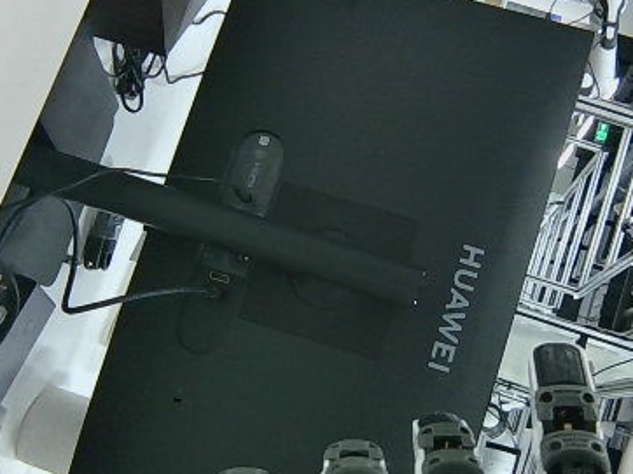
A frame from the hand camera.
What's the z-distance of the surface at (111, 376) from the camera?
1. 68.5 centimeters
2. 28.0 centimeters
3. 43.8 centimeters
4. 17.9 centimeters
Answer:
1
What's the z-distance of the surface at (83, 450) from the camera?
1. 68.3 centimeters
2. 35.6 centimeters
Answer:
1
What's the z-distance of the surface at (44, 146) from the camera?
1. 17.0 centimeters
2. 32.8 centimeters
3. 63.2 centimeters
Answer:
3
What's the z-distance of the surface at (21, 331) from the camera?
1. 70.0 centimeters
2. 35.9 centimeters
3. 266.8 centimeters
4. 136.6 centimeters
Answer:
1
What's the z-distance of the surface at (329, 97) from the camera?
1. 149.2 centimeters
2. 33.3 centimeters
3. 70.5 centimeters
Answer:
3
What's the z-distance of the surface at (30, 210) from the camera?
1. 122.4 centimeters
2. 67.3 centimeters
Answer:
2
